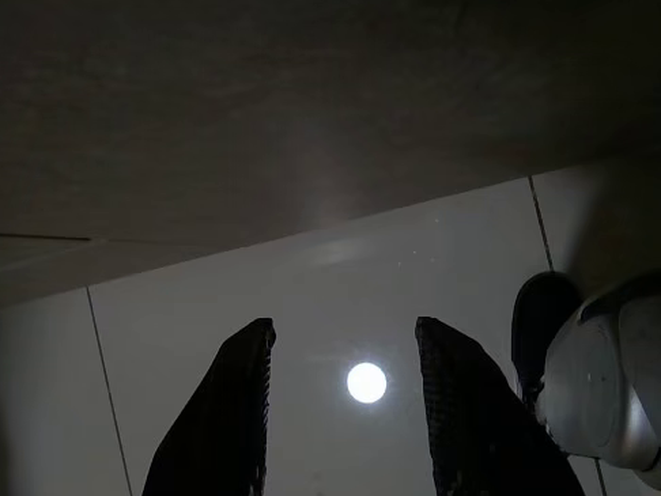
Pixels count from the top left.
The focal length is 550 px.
[request] Pixel <18, 30> or pixel <512, 295>: which one is nearer the camera? Reply in plain English.
[reply] Pretty sure it's pixel <18, 30>.
[request] How far is pixel <162, 451> to pixel <604, 440>? Reply in plain English.
[reply] Approximately 0.258 metres.
[request] How far is it from pixel <627, 329> over to pixel <82, 239>? Reply in plain English.
[reply] Just about 0.328 metres.
[request] From the camera, how far is pixel <642, 299>? Reply in plain English.
[reply] Around 0.246 metres.
[request] Give me the range from the camera to pixel <82, 239>. Reply in plain English.
[reply] 0.363 metres.
[request] Measure how far pixel <18, 30> and pixel <512, 295> are from each other. Reply in plain English.
[reply] ~0.579 metres
[request] Which one's nearer, pixel <162, 451> or pixel <604, 440>? Reply in plain English.
[reply] Going with pixel <162, 451>.
[request] the depth at pixel <627, 329>? Reply in plain English.
[reply] Roughly 0.240 metres.
